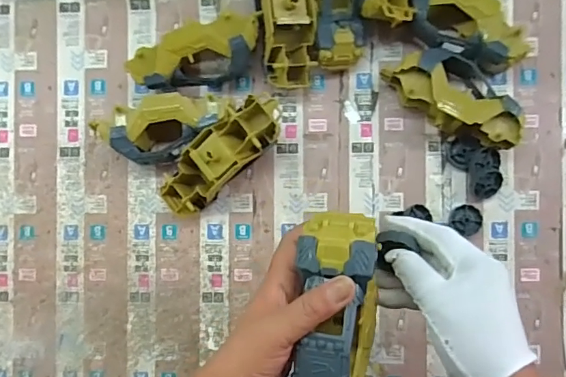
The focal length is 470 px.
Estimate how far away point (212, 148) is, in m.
0.53
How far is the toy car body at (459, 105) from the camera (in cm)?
55.2
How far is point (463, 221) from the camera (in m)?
0.56
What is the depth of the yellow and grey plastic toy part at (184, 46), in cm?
56.5
